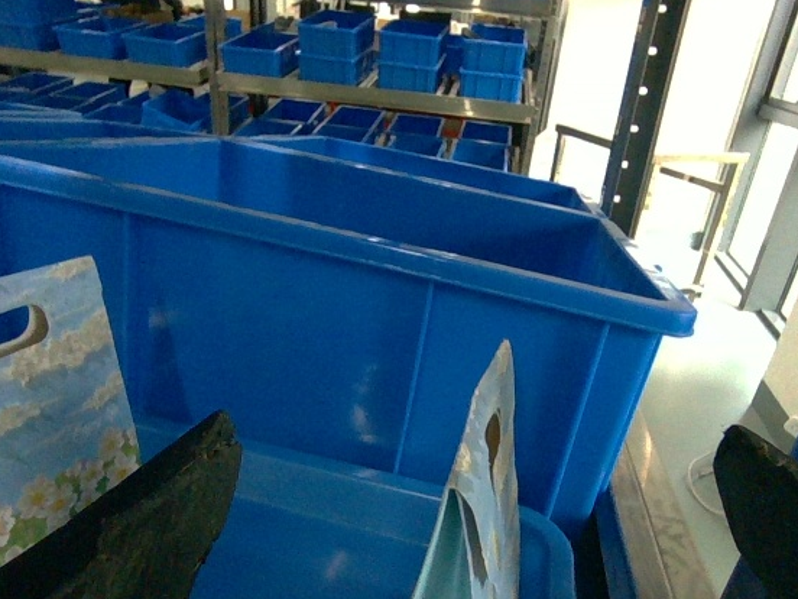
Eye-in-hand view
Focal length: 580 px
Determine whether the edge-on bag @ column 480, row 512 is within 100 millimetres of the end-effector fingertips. Yes.
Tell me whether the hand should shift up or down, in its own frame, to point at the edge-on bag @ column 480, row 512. Down.
